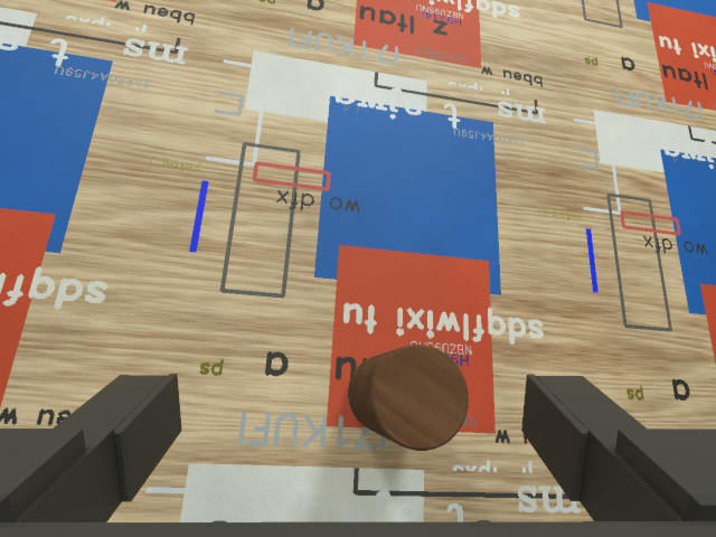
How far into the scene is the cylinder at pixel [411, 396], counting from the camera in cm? Roughly 11.3cm.
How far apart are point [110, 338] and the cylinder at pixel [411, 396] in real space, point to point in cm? Estimated: 10.8cm.
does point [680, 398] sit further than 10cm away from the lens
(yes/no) yes
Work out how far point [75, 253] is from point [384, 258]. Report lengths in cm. It comes to 11.7cm.
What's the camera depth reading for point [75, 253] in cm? The depth is 15.1cm.
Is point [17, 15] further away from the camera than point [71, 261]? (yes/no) yes
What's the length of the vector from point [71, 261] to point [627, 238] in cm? Close to 23.8cm.
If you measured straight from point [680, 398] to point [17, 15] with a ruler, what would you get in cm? approx 32.8cm
